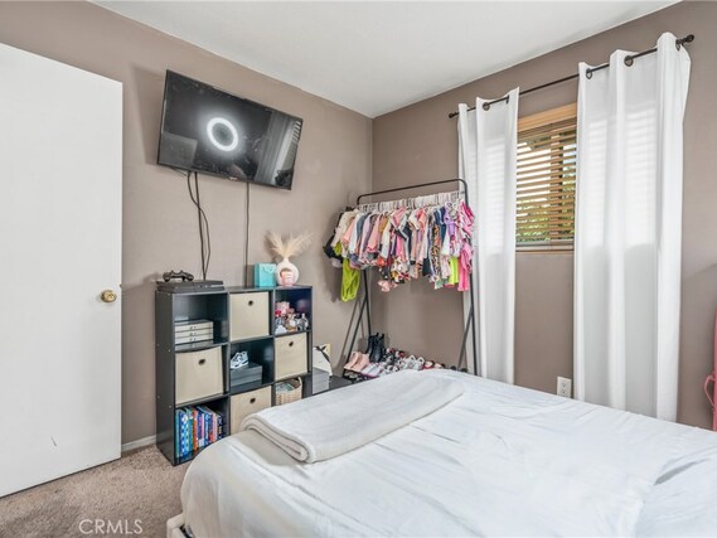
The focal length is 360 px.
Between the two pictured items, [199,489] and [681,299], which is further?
[681,299]

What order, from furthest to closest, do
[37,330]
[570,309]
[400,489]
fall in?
[570,309]
[37,330]
[400,489]

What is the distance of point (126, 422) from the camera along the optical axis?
216 cm

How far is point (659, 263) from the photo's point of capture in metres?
1.86

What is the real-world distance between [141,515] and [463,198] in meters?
2.61

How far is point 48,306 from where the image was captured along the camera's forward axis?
5.96 ft

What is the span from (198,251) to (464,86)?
239 cm

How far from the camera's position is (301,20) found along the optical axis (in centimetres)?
213

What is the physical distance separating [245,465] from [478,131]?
2557mm

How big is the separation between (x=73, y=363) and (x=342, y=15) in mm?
2404

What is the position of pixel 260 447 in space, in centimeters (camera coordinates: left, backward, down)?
(32, -117, 58)

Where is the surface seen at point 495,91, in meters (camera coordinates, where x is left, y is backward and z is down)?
(-1.03, -2.69, -1.34)

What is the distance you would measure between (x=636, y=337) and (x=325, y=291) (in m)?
2.24

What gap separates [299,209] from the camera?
3.03m

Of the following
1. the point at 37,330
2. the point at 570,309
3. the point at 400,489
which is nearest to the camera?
the point at 400,489

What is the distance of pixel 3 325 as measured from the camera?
5.58 feet

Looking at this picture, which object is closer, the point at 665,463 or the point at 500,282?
the point at 665,463

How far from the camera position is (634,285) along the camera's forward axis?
6.61ft

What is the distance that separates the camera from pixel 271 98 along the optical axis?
2825 millimetres

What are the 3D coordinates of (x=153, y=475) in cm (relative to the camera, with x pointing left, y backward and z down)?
(107, -190, 108)

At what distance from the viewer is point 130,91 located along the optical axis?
217 centimetres

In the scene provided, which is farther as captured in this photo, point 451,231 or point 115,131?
point 451,231

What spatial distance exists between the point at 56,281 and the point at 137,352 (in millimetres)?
601
